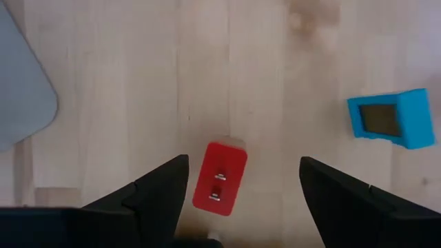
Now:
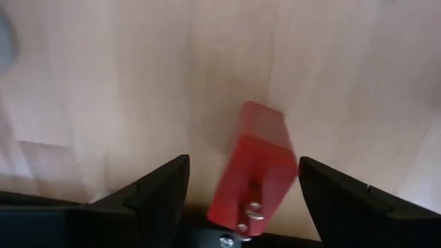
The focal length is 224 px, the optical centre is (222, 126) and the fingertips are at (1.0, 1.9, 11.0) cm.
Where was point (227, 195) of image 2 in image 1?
[204, 184]
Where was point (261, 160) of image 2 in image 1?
[224, 157]
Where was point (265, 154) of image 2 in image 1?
[226, 151]
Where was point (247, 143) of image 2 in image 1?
[214, 147]
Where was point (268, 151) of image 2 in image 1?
[228, 150]
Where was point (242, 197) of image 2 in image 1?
[214, 182]
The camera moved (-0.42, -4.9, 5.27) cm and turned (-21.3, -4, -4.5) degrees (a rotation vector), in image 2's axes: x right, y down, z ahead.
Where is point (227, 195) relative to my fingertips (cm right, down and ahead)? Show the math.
In image 1: (204, 184)
Lens distortion: small
With the camera's turn undone = (204, 184) rotated by (21.3, 4, 4.5) degrees = (219, 98)
Disparity in y = 98 - 195 = -97 px
Pixels from centre = 98 - 126 = -28 px
Depth = (focal length * move down - pixels from centre * move ahead) / disparity = (224 * (-4.9) - (-28) * 5.27) / (-97) = (-1097.6 - (-147.56)) / (-97) = -950.04 / (-97) = 9.8 cm
Right of the camera = (x - centre x) * depth / focal length = (227 - 222) * 9.8 / 224 = 0.2 cm
Down from the camera = (y - centre y) * depth / focal length = (195 - 126) * 9.8 / 224 = 3.0 cm
From the fingertips = (right, down, depth) - fingertips = (0.2, 3.0, 9.8) - (1.0, 1.9, 11.0) = (-0.8, 1.1, -1.2) cm
Is that point where the fingertips would close? yes
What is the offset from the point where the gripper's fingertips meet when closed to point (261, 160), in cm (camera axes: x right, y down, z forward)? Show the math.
In image 1: (224, 157)
Lens distortion: small
With the camera's turn undone = (224, 157) rotated by (21.3, 4, 4.5) degrees = (241, 73)
Disparity in y = 73 - 160 = -87 px
Pixels from centre = 73 - 126 = -53 px
Depth = (focal length * move down - pixels from centre * move ahead) / disparity = (224 * (-4.9) - (-53) * 5.27) / (-87) = (-1097.6 - (-279.31)) / (-87) = -818.29 / (-87) = 9.4 cm
Right of the camera = (x - centre x) * depth / focal length = (261 - 222) * 9.4 / 224 = 1.6 cm
Down from the camera = (y - centre y) * depth / focal length = (160 - 126) * 9.4 / 224 = 1.4 cm
From the fingertips = (right, down, depth) - fingertips = (1.6, 1.4, 9.4) - (1.0, 1.9, 11.0) = (0.6, -0.5, -1.6) cm
Is that point where the fingertips would close? yes
